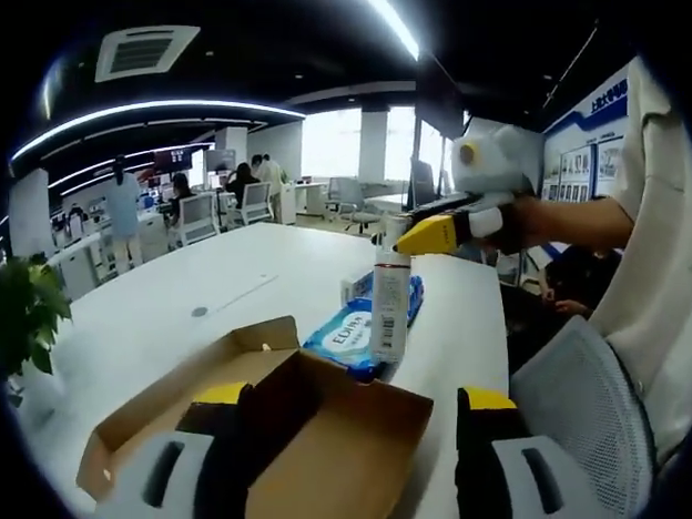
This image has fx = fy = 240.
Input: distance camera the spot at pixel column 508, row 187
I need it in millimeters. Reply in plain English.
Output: I'd say 183 mm.
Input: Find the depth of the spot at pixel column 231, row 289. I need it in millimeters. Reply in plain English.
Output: Approximately 534 mm.
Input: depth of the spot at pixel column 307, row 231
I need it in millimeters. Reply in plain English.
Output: 1056 mm or so.
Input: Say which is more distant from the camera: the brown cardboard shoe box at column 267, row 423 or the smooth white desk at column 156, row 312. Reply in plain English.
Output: The smooth white desk, I'd say.
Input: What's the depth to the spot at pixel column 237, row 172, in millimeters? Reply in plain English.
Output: 2717 mm from the camera.
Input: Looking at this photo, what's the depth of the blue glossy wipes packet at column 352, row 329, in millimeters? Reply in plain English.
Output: Estimated at 344 mm.
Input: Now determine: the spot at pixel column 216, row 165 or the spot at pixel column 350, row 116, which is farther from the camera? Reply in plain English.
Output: The spot at pixel column 350, row 116.
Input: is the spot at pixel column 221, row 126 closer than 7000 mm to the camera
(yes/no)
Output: Yes
